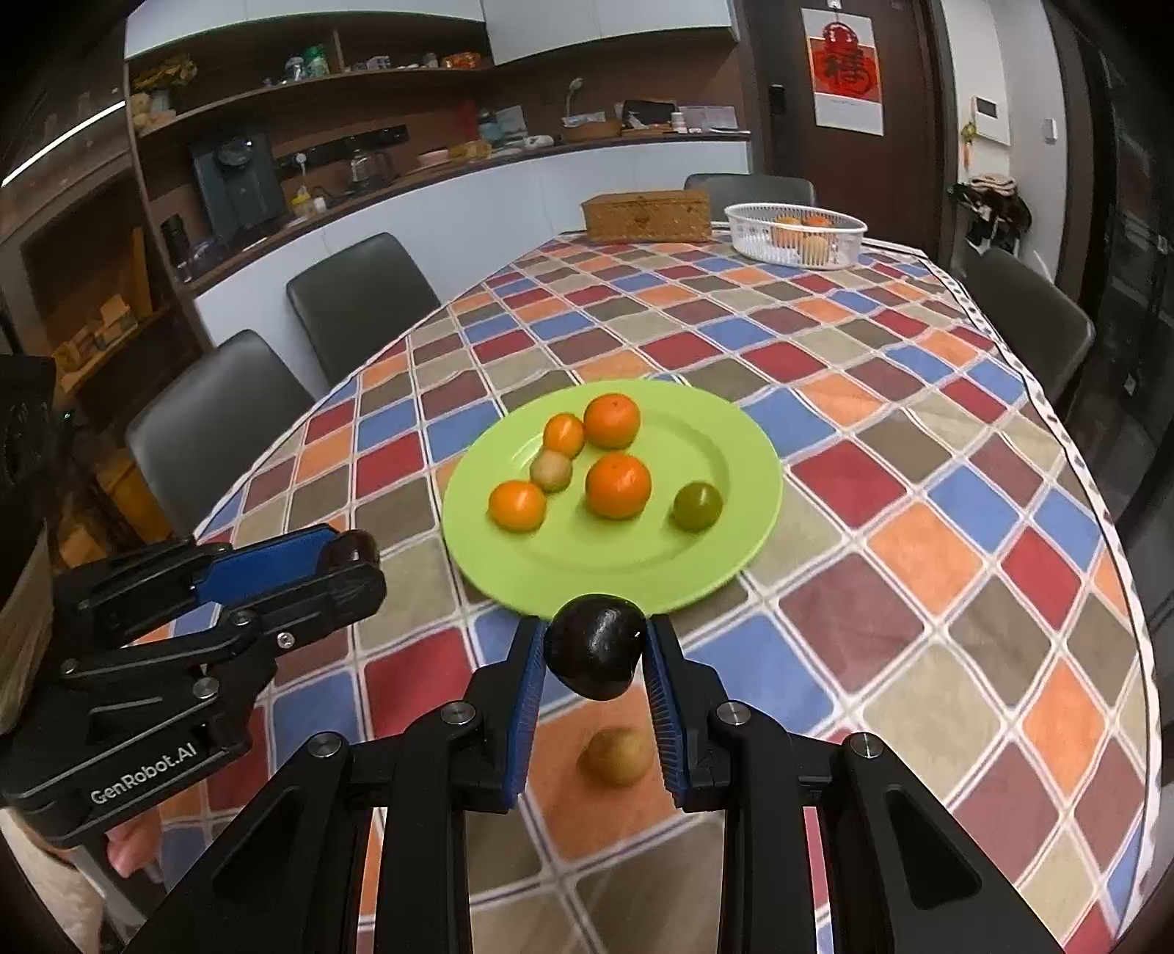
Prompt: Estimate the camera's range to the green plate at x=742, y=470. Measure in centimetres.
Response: 27.8 cm from the camera.

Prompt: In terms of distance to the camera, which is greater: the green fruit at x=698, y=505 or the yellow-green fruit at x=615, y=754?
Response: The green fruit lies farther out.

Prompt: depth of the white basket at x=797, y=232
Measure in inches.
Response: About 22.1 in.

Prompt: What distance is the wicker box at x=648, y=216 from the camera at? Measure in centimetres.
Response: 75.3 cm.

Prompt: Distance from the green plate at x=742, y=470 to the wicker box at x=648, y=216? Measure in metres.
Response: I'd say 0.723 m.

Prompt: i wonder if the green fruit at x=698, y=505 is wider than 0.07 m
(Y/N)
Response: N

